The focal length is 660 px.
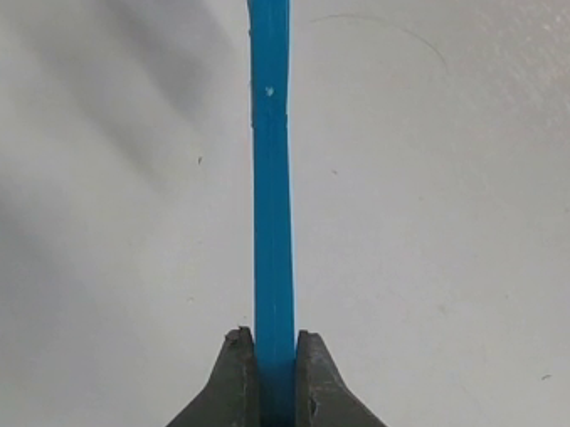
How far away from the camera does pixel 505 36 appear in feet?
0.886

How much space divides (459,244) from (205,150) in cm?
11.7

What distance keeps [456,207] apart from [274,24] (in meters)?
0.166

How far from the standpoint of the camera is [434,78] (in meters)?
0.272

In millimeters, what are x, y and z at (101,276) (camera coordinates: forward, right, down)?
(285, -80, 28)

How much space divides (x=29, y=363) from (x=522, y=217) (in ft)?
0.749

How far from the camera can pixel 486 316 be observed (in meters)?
0.295

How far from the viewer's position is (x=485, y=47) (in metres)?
0.271

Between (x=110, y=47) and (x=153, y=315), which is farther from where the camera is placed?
(x=153, y=315)

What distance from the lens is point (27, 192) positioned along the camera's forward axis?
276 millimetres

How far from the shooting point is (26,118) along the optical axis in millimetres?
270

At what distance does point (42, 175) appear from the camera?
275 mm

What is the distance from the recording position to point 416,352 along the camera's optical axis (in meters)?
0.297

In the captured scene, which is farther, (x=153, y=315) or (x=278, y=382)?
(x=153, y=315)

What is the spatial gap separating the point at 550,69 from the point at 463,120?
41 millimetres

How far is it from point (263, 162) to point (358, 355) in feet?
0.572

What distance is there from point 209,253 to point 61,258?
6.4cm

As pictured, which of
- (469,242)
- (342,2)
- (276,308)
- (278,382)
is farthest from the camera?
(469,242)

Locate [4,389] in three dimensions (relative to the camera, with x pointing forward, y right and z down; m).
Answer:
(0.294, -0.128, 0.080)

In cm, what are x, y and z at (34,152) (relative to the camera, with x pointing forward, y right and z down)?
(27.3, -10.3, -2.5)

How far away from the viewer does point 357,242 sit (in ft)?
0.936

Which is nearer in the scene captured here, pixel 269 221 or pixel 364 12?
pixel 269 221

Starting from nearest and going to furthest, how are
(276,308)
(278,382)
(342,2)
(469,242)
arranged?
(278,382) < (276,308) < (342,2) < (469,242)
